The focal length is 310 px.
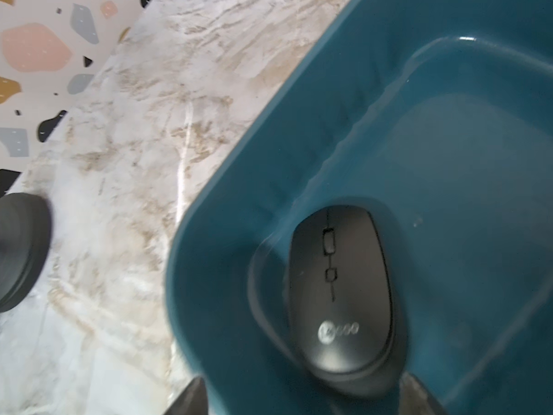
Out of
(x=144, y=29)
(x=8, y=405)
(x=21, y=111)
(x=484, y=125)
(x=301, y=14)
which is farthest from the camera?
(x=21, y=111)

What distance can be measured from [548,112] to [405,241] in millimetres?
100

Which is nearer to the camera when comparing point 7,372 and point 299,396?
point 299,396

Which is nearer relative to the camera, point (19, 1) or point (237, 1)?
point (237, 1)

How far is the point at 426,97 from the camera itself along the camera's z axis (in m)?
0.188

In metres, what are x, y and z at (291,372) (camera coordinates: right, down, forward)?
(0.009, 0.085, 0.167)

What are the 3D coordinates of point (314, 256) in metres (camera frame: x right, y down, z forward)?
(0.022, 0.026, 0.170)

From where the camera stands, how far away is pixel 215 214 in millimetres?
169

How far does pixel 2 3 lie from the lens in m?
0.353

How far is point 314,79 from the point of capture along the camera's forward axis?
159 mm

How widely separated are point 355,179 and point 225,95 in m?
0.144

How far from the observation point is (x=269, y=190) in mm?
183

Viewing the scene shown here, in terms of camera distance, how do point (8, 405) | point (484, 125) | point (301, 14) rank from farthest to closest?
point (8, 405), point (301, 14), point (484, 125)

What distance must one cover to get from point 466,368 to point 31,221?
38.6 centimetres

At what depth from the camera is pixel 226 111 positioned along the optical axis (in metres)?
0.269

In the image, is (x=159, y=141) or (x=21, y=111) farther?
(x=21, y=111)

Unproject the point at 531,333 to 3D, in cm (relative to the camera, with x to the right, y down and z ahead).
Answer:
(12.1, 5.6, 13.3)

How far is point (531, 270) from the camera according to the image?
0.463ft

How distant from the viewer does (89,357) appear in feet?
0.857

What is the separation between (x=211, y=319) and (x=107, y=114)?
27.0 centimetres

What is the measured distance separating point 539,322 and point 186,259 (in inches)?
6.89

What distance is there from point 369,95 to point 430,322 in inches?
5.00

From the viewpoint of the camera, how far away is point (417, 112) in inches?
7.40
